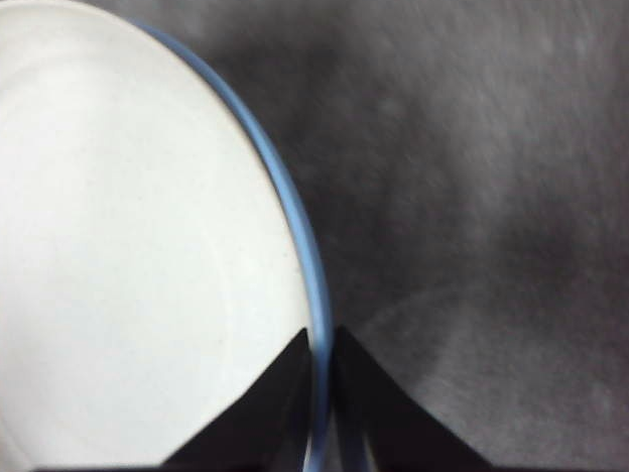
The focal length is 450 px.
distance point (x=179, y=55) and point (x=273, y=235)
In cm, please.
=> roughly 5.9 cm
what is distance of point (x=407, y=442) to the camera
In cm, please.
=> roughly 7.1 cm
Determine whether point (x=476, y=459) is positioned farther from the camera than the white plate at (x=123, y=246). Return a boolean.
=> false
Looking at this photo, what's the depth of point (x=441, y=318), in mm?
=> roughly 160 mm
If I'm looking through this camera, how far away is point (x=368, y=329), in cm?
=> roughly 17.0 cm
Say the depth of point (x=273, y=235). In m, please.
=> roughly 0.143 m
